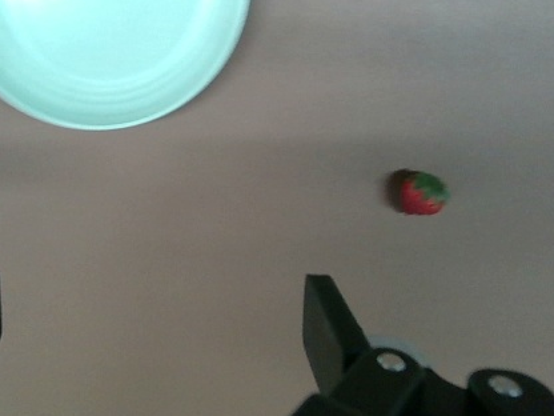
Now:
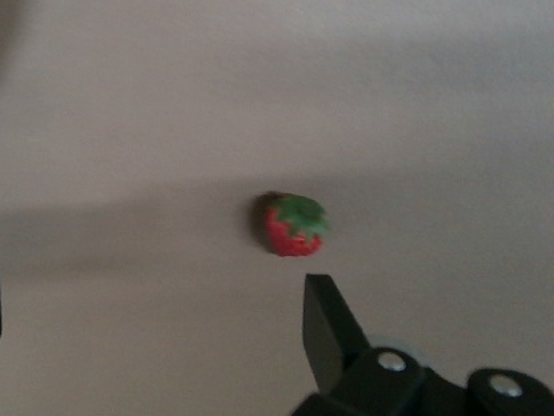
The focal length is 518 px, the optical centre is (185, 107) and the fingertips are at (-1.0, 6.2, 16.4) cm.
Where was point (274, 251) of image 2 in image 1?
[404, 209]
